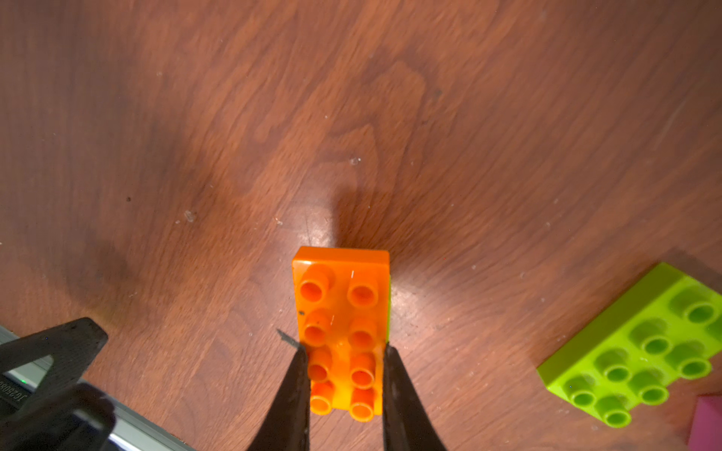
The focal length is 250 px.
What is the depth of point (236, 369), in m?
0.15
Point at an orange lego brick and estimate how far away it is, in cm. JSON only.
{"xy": [342, 279], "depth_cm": 8.5}
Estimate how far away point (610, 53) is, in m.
0.08
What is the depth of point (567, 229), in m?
0.10
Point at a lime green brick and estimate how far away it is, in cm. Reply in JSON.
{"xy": [650, 342], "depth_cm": 9.1}
